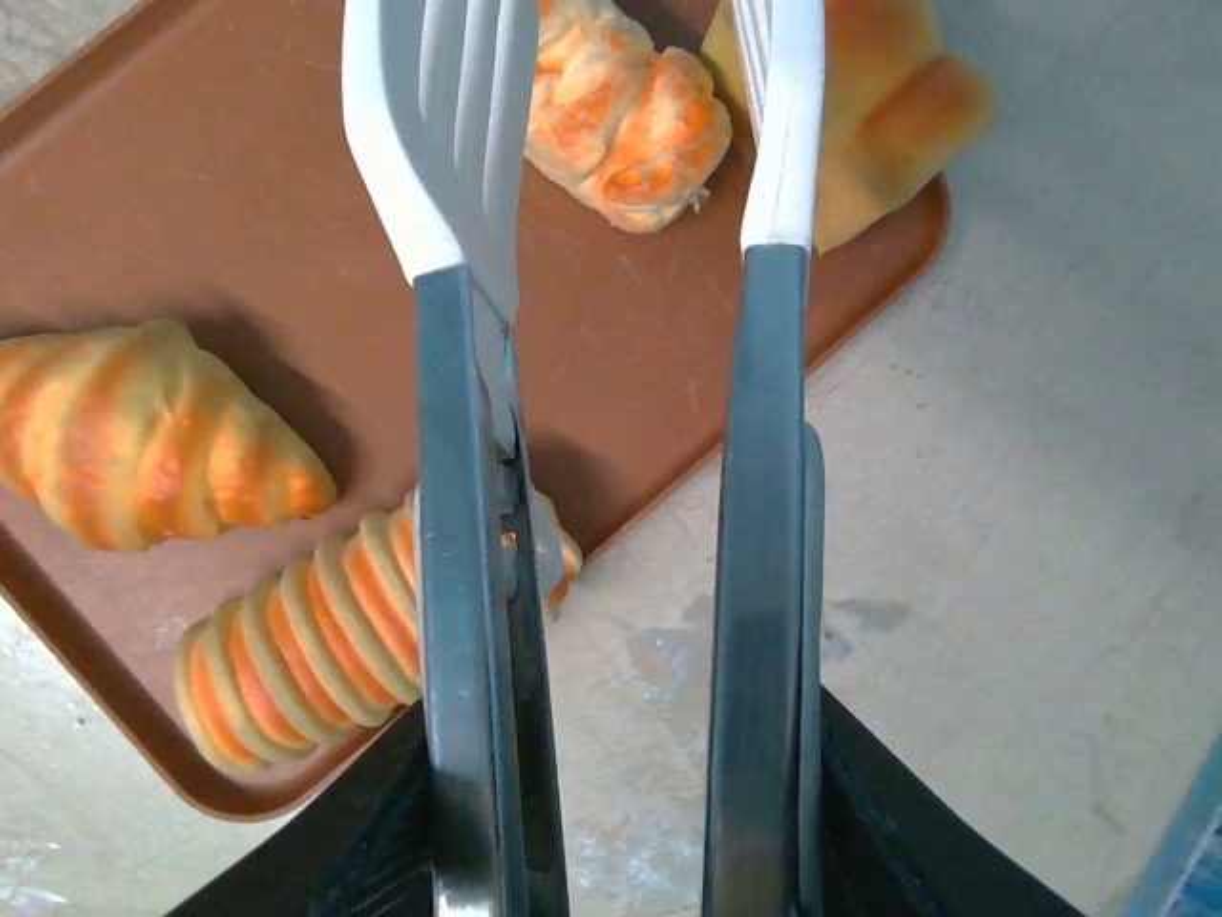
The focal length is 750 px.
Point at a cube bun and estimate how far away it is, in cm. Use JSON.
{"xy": [890, 86], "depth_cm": 23.0}
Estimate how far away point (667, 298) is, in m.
0.299
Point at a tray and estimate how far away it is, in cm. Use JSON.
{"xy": [631, 327], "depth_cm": 29.8}
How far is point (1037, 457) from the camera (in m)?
0.312
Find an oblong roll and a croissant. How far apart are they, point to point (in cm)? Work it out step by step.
Oblong roll: at (621, 115), depth ≈ 25.4 cm
Croissant: at (144, 430), depth ≈ 24.2 cm
Difference in the image plane ≈ 18.9 cm
Depth difference = 25.4 − 24.2 = 1.2 cm
Straight-line distance = √(difference in the image plane² + depth difference²) = √(18.9² + 1.2²) = 18.9 cm
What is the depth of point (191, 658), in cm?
25.5
